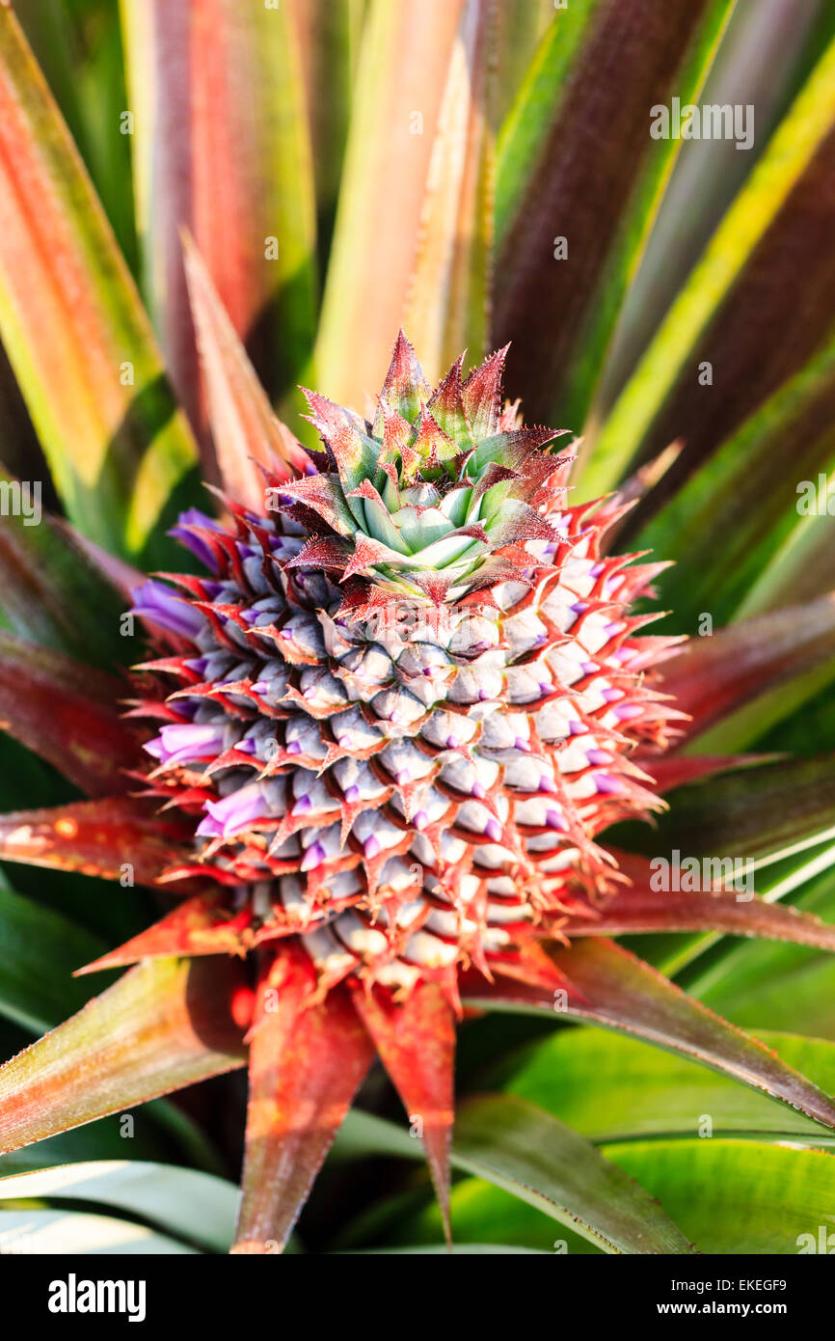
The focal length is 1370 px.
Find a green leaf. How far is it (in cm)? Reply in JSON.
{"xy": [532, 1169], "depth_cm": 26.5}
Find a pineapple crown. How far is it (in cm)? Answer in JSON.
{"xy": [423, 484], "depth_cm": 23.4}
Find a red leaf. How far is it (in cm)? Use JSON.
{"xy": [294, 1096], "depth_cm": 26.7}
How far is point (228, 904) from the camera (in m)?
0.284
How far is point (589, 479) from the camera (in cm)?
35.0
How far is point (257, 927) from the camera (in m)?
0.276
